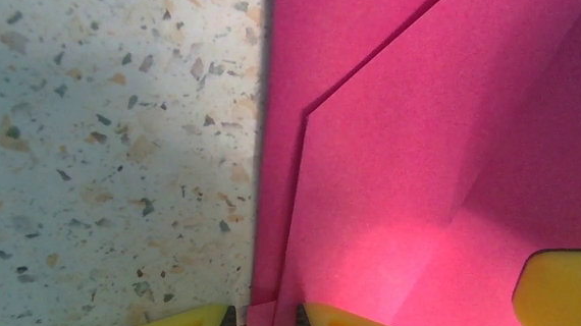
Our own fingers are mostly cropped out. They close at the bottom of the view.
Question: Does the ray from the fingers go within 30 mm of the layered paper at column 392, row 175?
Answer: no

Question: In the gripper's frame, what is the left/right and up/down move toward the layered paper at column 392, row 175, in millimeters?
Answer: 30 mm right, then 29 mm up

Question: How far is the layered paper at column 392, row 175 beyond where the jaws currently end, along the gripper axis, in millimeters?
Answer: about 18 mm

